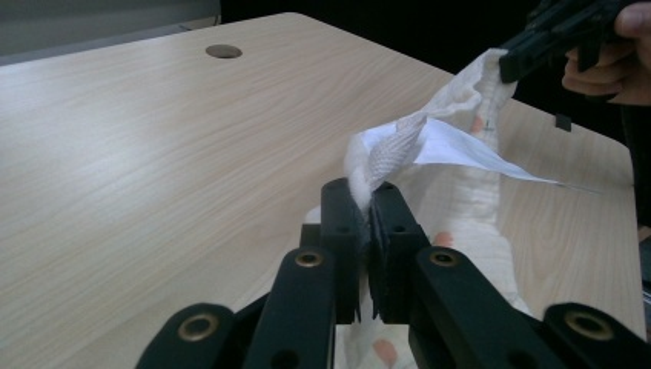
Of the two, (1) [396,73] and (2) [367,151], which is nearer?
(2) [367,151]

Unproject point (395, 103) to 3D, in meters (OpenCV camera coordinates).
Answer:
(0.090, -0.104, 0.429)

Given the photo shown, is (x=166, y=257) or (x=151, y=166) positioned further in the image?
(x=151, y=166)

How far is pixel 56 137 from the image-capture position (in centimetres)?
28.1

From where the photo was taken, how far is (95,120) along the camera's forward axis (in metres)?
0.31

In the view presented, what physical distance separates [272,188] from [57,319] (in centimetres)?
15.8

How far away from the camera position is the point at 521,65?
25.0 cm

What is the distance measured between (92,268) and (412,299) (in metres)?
0.21

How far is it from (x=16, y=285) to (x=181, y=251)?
8.8cm

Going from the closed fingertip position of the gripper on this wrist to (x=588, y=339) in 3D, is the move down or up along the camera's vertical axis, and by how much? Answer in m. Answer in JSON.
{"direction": "down", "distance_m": 0.017}

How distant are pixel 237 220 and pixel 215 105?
6.54 inches

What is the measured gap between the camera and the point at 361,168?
11.2 centimetres

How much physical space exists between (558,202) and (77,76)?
20.34 inches

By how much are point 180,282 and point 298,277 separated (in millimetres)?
169

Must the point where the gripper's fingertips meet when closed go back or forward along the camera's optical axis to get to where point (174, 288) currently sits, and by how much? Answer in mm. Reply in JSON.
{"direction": "forward", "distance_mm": 89}

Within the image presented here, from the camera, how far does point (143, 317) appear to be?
0.19 m

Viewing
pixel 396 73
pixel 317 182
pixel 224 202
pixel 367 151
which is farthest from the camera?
pixel 396 73

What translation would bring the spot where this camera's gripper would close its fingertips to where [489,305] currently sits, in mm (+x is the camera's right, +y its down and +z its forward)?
(19, 13, -56)

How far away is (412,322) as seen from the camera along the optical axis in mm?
76

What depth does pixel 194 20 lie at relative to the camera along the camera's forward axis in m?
1.61

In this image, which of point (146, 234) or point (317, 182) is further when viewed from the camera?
point (317, 182)

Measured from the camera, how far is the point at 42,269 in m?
0.20

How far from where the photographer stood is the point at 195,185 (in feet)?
0.88

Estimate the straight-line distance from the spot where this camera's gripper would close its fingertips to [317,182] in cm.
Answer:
18.2

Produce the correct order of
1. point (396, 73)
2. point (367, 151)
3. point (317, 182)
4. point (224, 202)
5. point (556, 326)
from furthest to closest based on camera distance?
point (396, 73) > point (317, 182) > point (224, 202) > point (367, 151) > point (556, 326)

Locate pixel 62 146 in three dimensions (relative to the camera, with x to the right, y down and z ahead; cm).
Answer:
(-21.9, -3.1, 27.4)

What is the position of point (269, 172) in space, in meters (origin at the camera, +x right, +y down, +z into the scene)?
(-0.049, -0.010, 0.293)
